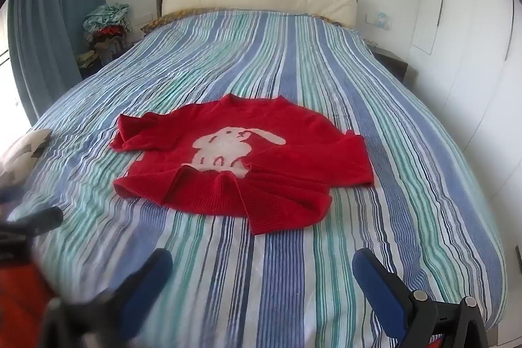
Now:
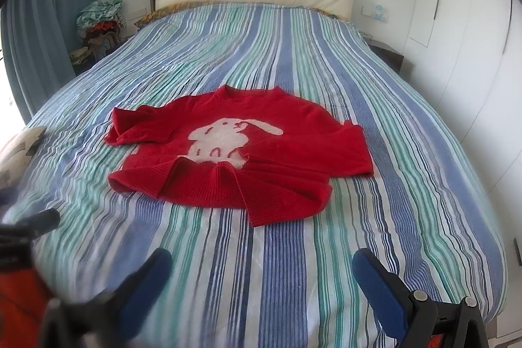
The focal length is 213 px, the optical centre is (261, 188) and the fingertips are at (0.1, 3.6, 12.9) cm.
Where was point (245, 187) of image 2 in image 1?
[247, 196]
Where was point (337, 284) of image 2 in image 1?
[335, 292]
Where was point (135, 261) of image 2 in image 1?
[138, 264]
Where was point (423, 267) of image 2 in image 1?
[422, 276]
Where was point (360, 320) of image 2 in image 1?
[356, 328]
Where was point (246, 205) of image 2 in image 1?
[248, 213]
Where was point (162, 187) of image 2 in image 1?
[165, 194]
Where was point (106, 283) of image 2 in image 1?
[109, 285]
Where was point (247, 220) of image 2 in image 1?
[248, 228]
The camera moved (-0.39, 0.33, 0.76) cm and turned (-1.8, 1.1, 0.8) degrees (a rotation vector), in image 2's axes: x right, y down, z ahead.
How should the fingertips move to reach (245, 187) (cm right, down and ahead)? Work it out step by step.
In image 1: (247, 196)
Lens distortion: small
Corrected for the turn = (247, 196) rotated by (1.8, -1.1, -0.8) degrees = (243, 190)
Disparity in y = 190 - 187 = 3 px, too small to triangulate
Depth ≈ 29.6 cm
Right of the camera = (x - centre x) * depth / focal length = (245 - 261) * 29.6 / 213 = -2.2 cm
Down from the camera = (y - centre y) * depth / focal length = (187 - 188) * 29.6 / 213 = -0.1 cm
Offset = (right, down, depth) - fingertips = (-2.2, -0.1, 29.6) - (0.1, 3.6, 12.9) = (-2.3, -3.7, 16.7) cm
Between the fingers? no
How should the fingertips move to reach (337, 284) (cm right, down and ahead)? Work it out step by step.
In image 1: (335, 292)
Lens distortion: too large to triangulate
Depth ≈ 23.2 cm
Right of the camera ≈ 9.3 cm
Down from the camera ≈ 11.8 cm
Offset = (right, down, depth) - fingertips = (9.3, 11.8, 23.2) - (0.1, 3.6, 12.9) = (9.2, 8.2, 10.3) cm
Between the fingers? no
